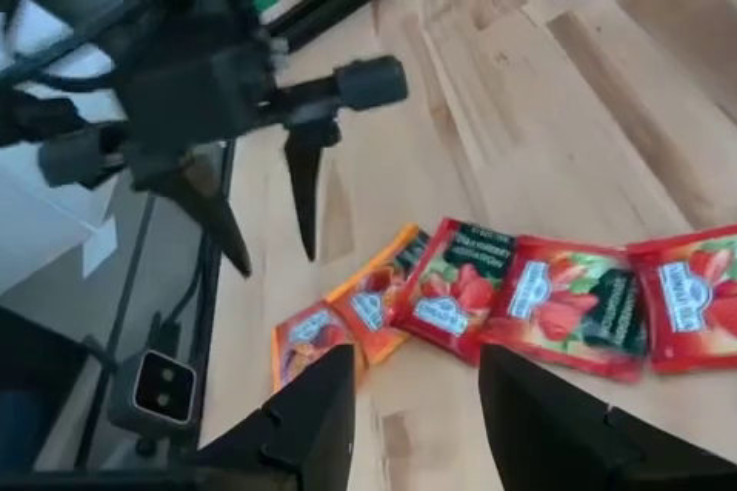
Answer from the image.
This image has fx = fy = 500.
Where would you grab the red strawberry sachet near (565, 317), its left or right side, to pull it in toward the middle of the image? left
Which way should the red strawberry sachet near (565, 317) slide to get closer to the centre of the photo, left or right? left
